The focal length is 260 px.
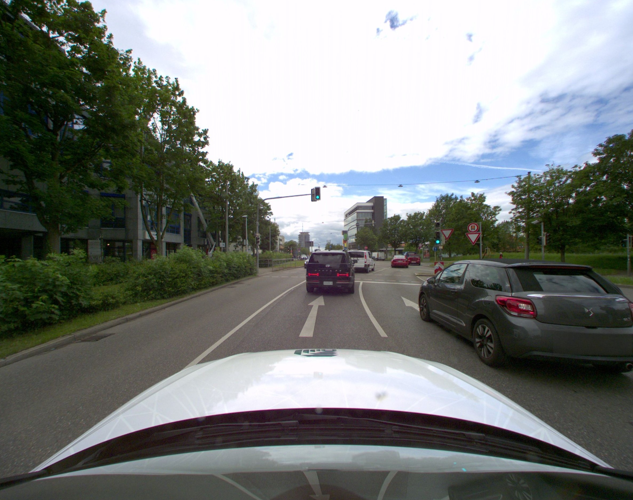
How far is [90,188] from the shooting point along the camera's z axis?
12.7m

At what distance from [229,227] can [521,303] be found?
36262 millimetres

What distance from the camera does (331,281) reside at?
9317 millimetres

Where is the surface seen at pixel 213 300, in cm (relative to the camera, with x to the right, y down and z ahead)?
(-375, 180, 931)

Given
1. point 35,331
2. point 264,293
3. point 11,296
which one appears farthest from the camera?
point 264,293

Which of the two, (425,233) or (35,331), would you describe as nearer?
(35,331)

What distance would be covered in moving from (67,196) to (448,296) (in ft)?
47.3

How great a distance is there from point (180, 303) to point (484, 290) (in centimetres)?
889

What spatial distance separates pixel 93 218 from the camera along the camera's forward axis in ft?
38.8

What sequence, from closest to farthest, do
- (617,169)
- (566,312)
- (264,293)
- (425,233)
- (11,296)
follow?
(566,312) → (11,296) → (264,293) → (617,169) → (425,233)

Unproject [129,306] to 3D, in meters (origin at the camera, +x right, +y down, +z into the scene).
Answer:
(-5.48, 1.62, 7.42)

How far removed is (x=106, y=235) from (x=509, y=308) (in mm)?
27614

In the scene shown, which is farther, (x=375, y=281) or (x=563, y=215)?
(x=563, y=215)

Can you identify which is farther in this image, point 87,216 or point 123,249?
point 123,249

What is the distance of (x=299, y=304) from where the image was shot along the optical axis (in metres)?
7.87

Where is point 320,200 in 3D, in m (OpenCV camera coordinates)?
(0.28, -3.65, 19.26)

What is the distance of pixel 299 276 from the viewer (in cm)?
1773

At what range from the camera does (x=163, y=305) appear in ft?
26.8

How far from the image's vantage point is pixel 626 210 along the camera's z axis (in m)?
23.2

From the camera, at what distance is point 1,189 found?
1267 cm

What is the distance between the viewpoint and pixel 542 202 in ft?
83.5

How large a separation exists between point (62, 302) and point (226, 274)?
7.79 m

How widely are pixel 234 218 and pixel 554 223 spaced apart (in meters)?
35.9
